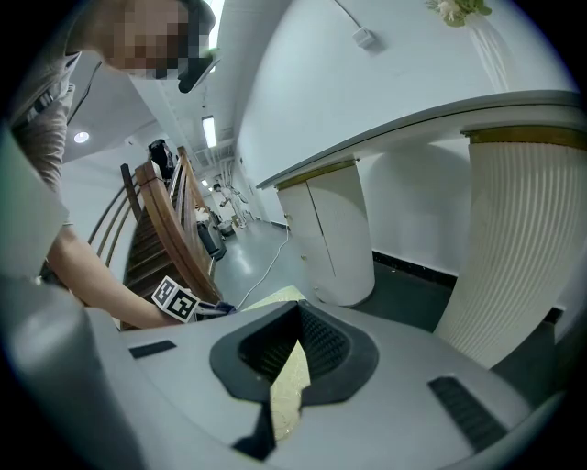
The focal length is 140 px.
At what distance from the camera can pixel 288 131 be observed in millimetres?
1153

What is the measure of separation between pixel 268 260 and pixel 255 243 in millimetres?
781

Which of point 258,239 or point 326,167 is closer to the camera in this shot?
point 326,167

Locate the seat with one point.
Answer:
[289, 386]

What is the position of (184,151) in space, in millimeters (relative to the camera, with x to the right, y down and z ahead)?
(-2221, -1598, 2025)

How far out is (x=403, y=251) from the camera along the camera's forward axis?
2.392ft

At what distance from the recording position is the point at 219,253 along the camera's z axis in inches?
81.49

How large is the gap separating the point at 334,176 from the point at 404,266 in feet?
2.430

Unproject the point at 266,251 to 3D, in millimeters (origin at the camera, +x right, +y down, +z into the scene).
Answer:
(-431, 243, 1817)

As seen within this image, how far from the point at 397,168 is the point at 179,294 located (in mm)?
931

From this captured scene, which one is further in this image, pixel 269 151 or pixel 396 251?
pixel 269 151

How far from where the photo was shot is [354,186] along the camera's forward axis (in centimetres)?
51.2

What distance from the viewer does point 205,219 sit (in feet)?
6.640

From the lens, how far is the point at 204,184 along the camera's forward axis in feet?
12.500

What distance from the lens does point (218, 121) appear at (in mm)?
2104

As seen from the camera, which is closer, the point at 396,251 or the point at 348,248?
the point at 348,248

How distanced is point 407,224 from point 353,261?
39.2 centimetres

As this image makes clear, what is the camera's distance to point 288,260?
1437 mm
